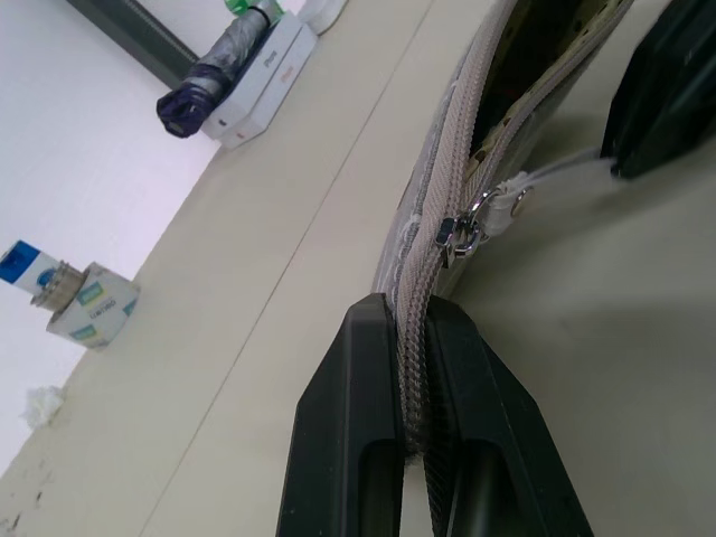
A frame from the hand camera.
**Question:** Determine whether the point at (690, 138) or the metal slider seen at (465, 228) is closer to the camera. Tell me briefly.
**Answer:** The metal slider seen at (465, 228) is the nearer one.

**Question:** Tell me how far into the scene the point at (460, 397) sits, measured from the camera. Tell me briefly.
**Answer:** Around 0.063 m.

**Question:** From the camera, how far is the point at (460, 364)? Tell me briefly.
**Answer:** 0.067 m, roughly.

